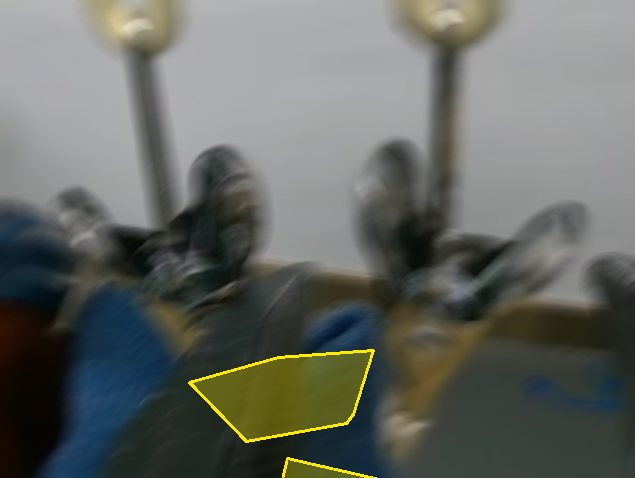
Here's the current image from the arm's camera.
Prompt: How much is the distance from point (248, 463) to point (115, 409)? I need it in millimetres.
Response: Around 55 mm.

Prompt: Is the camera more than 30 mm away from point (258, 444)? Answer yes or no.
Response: Yes

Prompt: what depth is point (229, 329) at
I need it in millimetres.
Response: Somewhere near 81 mm.

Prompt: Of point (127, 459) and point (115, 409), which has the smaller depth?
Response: Going with point (127, 459).

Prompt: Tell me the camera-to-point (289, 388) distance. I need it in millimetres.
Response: Depth: 84 mm.

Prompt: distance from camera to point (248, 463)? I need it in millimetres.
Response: Depth: 68 mm.

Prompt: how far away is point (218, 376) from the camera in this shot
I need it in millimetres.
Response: It's 74 mm away.

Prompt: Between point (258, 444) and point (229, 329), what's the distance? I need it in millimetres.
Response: I get 15 mm.

